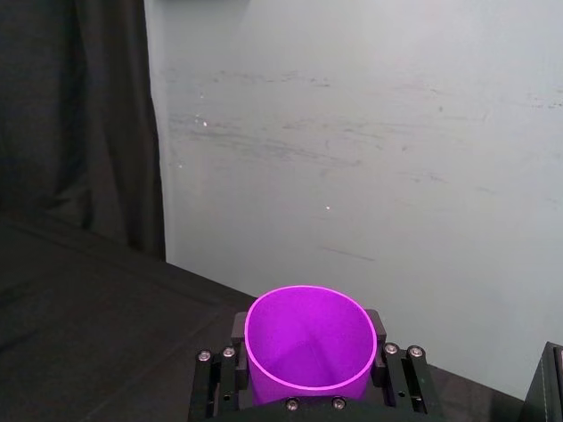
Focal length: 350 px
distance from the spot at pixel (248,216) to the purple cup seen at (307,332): 63.7 cm
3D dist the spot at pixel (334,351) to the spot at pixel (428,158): 48.9 cm
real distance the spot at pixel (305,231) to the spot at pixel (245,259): 19.2 cm
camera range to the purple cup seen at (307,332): 18.5 cm
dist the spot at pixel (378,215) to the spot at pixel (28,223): 66.6 cm
